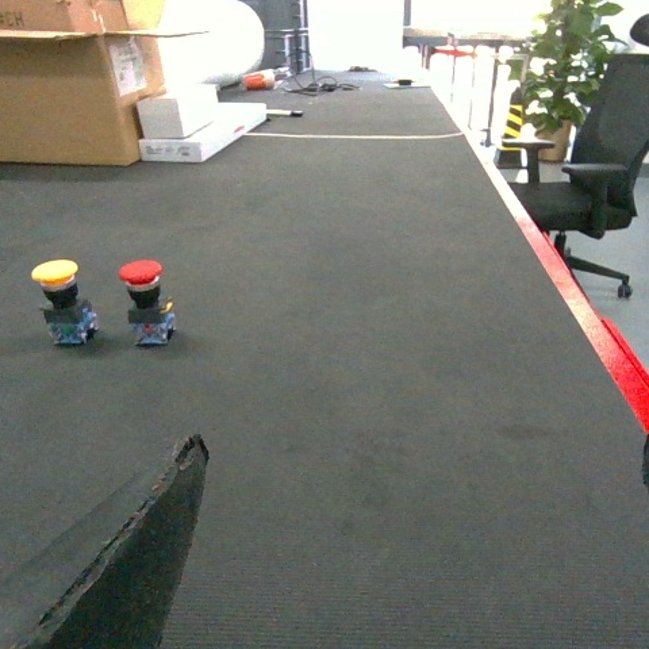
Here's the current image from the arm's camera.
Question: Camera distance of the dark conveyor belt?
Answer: About 44.0 cm.

